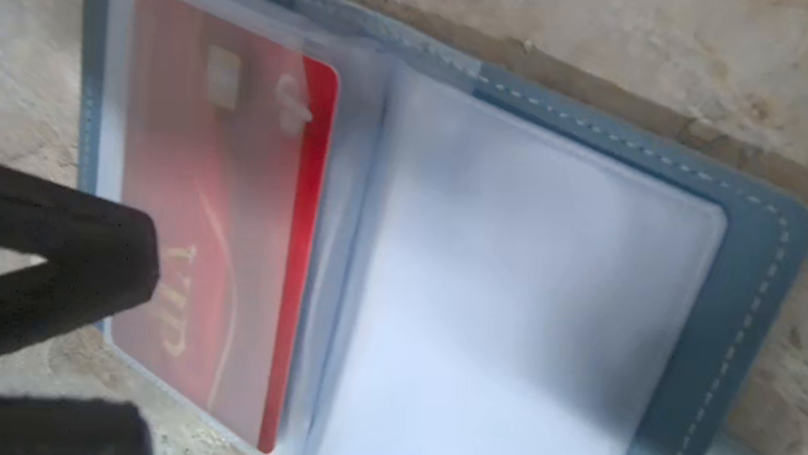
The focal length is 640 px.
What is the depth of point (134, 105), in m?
0.143
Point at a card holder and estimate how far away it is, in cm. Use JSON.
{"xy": [509, 335], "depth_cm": 12.1}
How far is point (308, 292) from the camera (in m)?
0.134
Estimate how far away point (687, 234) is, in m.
0.105
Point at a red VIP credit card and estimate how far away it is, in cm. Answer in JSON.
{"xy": [229, 108], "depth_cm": 13.1}
